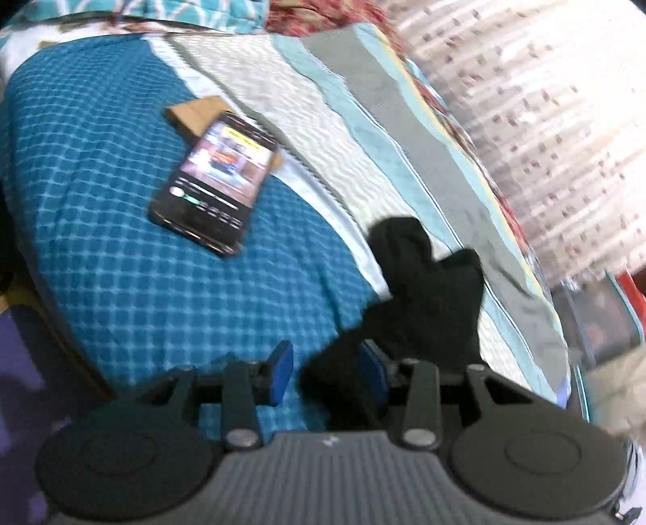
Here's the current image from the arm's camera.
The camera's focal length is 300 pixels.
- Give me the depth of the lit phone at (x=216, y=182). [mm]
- Close to 214 mm.
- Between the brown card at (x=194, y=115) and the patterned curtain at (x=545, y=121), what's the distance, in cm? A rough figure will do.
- Approximately 142 cm.
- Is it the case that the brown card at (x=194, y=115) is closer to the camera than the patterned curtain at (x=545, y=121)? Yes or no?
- Yes.
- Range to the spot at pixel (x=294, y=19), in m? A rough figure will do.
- Around 0.49 m.
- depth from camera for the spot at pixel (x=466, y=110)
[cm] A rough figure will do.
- 108 cm or so.
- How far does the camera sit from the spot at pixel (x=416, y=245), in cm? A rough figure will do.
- About 42 cm from the camera.
